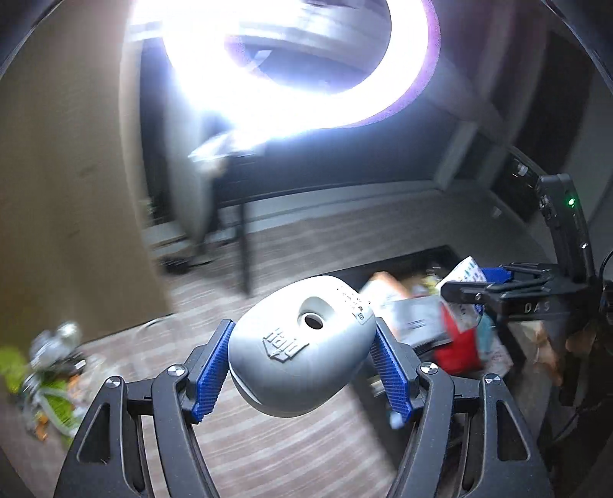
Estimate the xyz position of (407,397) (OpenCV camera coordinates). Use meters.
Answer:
(0.035, 0.046, 0.063)

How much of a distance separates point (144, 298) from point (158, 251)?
115 millimetres

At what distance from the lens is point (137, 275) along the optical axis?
0.213 metres

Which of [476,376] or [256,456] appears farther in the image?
[476,376]

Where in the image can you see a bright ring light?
[291,77]

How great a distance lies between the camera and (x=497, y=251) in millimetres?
594

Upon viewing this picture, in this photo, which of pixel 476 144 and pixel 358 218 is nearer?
pixel 358 218

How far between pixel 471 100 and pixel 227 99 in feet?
2.472

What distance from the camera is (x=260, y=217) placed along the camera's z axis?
42.0cm

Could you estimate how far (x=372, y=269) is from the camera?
338 mm

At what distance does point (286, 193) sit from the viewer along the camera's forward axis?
0.469 metres

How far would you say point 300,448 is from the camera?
19.6cm

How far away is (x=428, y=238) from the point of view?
1.700ft

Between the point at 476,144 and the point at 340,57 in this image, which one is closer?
the point at 340,57

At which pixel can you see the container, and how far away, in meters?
(406, 264), 0.381 meters

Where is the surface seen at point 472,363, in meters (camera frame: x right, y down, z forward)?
(0.217, 0.136, 0.224)

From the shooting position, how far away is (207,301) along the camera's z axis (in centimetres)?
29.3

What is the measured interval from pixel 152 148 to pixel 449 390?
1.232 ft
